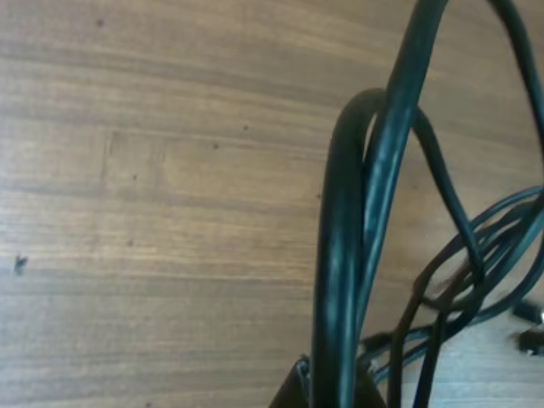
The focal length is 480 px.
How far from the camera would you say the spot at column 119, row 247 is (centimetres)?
34.3 centimetres

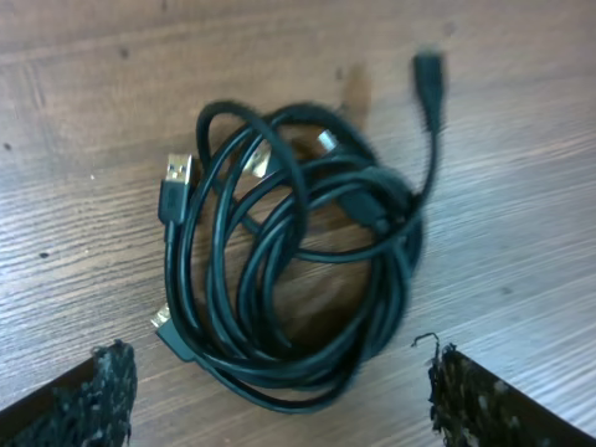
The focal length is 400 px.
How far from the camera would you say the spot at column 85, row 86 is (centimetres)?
17.6 centimetres

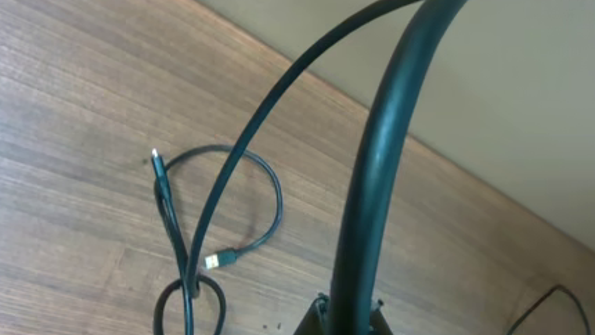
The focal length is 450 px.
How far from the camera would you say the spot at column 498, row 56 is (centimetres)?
46.9 centimetres

